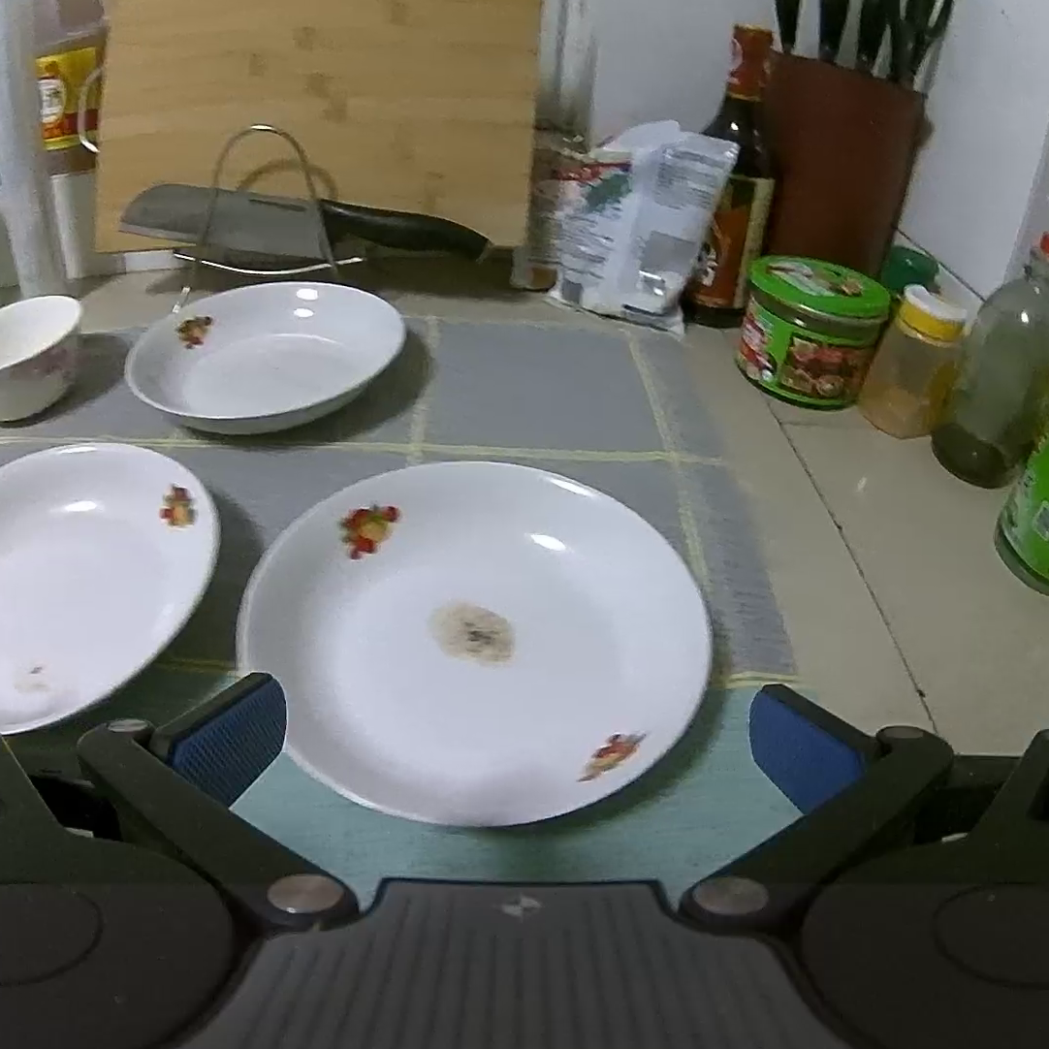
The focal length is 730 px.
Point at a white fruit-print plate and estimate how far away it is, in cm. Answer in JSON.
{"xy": [483, 642], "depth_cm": 28.4}
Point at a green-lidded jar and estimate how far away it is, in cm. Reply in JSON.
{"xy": [816, 318], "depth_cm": 42.1}
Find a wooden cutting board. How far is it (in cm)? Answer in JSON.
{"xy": [397, 55], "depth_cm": 45.4}
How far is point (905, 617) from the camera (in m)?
0.31
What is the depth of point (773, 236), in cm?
51.5
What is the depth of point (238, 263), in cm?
52.8
